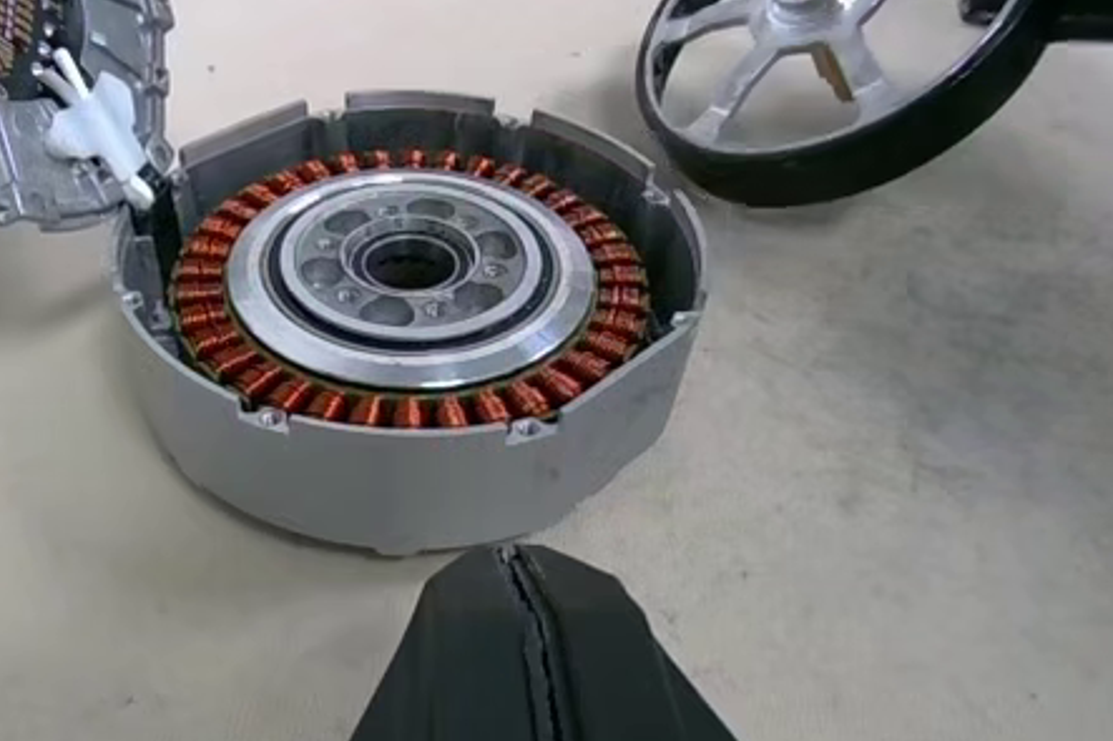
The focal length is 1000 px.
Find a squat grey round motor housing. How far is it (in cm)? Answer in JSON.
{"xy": [383, 491], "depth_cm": 13.4}
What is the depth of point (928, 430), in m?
0.171
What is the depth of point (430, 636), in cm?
7.8
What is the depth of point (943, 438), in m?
0.170
